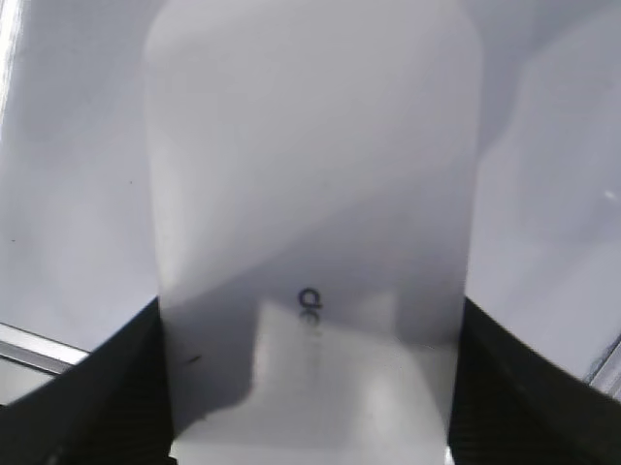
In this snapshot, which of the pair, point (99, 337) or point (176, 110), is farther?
point (99, 337)

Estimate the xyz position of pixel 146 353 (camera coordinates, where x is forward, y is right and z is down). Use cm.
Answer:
(8.8, -3.1, 2.5)

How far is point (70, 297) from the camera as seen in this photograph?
0.759ft

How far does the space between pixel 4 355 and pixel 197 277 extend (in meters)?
0.21

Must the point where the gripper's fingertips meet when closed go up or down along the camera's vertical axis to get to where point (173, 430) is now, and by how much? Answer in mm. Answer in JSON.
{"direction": "down", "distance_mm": 21}

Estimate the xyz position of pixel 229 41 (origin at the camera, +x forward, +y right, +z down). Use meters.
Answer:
(0.080, -0.014, -0.029)

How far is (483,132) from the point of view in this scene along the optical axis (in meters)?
0.20

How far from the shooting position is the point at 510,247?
0.708ft

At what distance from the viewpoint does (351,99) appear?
0.08 meters

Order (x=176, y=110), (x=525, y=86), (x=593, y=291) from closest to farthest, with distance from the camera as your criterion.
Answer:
1. (x=176, y=110)
2. (x=525, y=86)
3. (x=593, y=291)

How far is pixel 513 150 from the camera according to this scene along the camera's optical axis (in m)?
0.20

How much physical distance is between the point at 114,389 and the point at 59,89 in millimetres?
164

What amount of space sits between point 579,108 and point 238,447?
180mm

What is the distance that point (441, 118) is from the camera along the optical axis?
85 millimetres

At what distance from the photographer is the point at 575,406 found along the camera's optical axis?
0.227 feet

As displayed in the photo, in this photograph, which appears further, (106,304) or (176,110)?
(106,304)

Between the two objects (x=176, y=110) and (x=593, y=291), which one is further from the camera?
(x=593, y=291)

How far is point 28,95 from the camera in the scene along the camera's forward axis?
200 mm

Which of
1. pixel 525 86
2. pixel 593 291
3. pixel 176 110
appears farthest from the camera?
pixel 593 291

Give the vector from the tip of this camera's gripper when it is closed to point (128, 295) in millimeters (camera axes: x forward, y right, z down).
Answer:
(109, -87, 14)

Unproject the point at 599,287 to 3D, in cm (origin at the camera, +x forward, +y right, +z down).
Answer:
(22.0, 13.1, 3.3)

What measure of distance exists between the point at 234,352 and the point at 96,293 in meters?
0.16

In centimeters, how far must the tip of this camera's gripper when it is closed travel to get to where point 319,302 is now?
3.1

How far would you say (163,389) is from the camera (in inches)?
3.81

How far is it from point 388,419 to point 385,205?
45 mm

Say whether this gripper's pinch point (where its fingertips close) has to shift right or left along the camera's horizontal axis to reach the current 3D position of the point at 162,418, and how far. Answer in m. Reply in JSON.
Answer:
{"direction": "left", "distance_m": 0.029}

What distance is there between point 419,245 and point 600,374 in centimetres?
20.4
